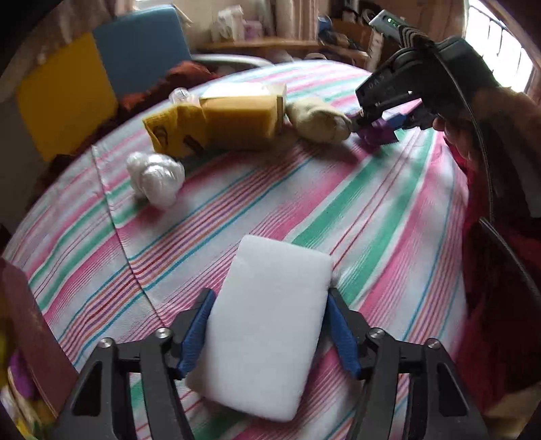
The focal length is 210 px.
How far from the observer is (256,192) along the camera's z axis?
174mm

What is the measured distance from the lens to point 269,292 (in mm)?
102

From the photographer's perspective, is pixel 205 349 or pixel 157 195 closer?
pixel 205 349

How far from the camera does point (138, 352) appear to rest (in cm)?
5.8

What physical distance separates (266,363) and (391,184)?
0.625 feet

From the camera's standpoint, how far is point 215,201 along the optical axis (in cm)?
16.9

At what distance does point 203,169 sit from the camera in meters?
0.195

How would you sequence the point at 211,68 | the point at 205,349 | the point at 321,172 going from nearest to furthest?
1. the point at 205,349
2. the point at 321,172
3. the point at 211,68

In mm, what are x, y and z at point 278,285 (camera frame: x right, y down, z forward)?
(4, 34, 105)

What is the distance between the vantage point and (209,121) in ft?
0.578

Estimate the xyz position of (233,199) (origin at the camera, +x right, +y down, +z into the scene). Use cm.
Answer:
(-3.1, -1.7, 17.1)

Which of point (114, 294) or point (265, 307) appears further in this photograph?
point (114, 294)

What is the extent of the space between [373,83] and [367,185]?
0.096 m

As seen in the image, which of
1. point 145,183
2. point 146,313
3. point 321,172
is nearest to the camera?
point 146,313

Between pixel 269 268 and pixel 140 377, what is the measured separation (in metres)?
0.113

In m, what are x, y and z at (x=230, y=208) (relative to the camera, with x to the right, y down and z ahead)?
(-0.032, -0.009, 0.165)

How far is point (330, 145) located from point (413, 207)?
0.112 metres

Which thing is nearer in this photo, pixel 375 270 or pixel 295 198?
pixel 375 270

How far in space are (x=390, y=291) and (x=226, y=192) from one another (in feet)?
0.495

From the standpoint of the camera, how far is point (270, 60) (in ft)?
2.800

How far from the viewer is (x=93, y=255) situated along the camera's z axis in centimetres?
13.6

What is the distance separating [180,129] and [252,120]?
0.229ft

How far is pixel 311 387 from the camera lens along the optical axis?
8.7 centimetres
